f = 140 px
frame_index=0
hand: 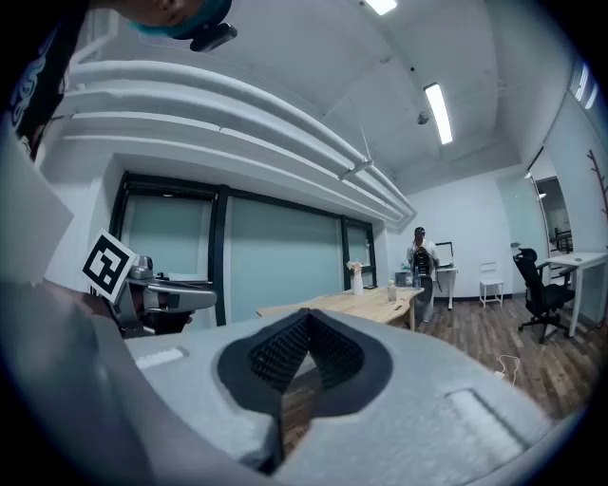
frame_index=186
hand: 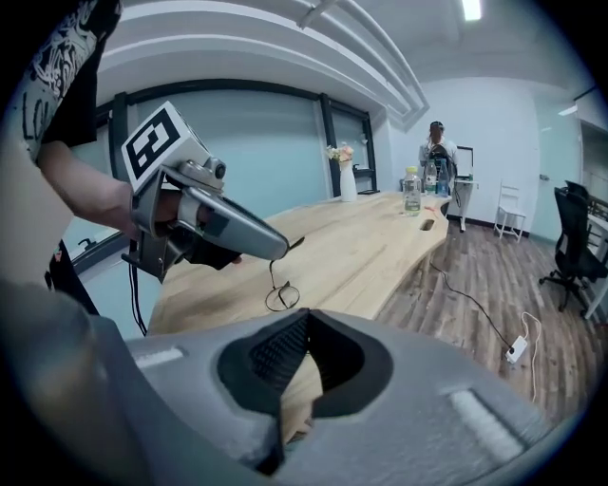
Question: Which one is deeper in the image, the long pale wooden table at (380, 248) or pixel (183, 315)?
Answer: long pale wooden table at (380, 248)

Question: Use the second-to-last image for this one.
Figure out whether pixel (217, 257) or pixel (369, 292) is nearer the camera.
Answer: pixel (217, 257)

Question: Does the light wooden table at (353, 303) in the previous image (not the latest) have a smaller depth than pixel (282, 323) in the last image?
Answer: no

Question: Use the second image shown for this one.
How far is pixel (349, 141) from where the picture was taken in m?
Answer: 1.455

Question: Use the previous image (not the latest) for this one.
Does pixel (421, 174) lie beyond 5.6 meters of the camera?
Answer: no

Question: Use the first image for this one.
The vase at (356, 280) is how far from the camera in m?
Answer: 1.338

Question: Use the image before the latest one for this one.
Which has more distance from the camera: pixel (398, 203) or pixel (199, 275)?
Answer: pixel (398, 203)

